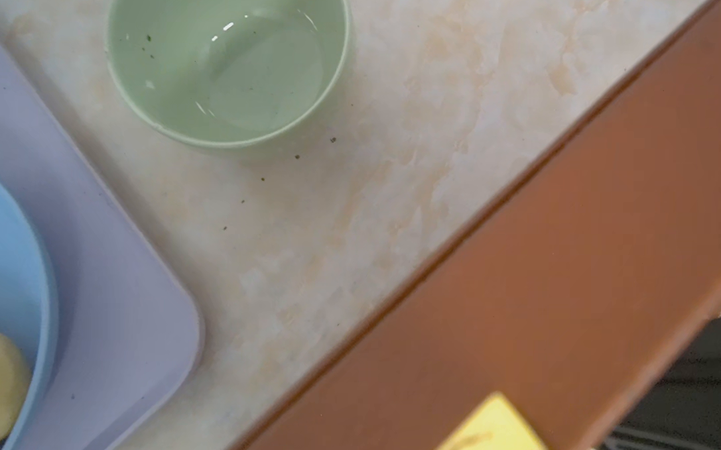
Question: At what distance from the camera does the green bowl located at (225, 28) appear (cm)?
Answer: 26.2

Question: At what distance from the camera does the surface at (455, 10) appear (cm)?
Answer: 27.4

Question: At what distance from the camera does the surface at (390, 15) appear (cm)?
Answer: 27.9

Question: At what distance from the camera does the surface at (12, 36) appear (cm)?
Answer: 30.4

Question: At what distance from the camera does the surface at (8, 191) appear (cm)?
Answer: 25.7

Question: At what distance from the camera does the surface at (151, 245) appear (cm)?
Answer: 26.2

